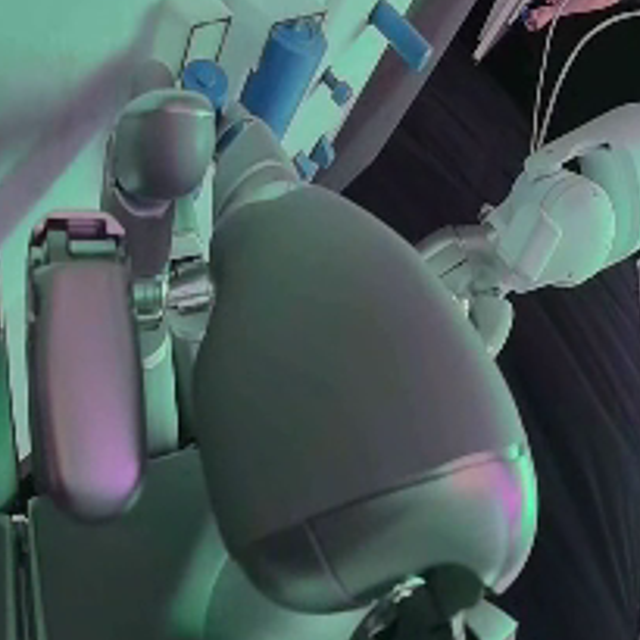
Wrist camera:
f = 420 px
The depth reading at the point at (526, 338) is 159.7 cm.
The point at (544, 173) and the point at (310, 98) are 23.9 cm apart.
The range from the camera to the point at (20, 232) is 11.6 cm.
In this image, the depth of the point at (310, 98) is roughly 24.6 cm.
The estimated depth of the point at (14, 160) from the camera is 9.3 cm.
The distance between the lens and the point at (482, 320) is 39.3 cm.
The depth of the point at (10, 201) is 10.3 cm.
